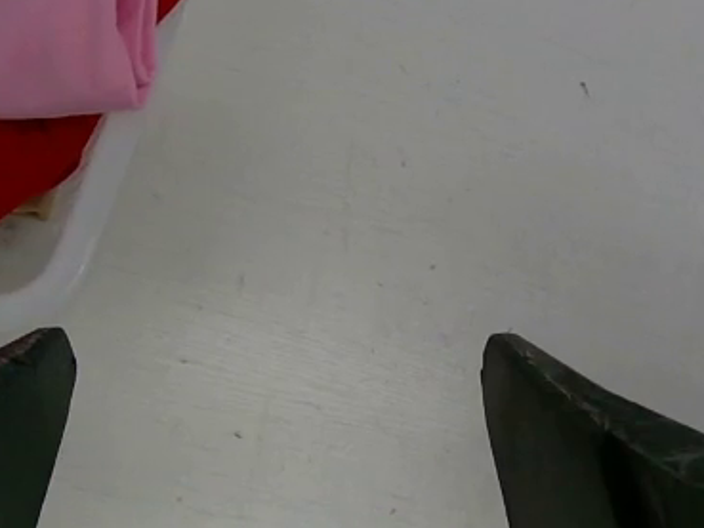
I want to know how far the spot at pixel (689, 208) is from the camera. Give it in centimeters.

Approx. 50.2 cm

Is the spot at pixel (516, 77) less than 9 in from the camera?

Nope

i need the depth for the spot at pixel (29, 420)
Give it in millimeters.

Approx. 126 mm

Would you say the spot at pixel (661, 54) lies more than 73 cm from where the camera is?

Nope

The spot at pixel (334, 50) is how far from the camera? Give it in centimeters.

Approx. 44.0 cm

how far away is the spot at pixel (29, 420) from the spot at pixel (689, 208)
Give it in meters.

Approx. 0.470 m

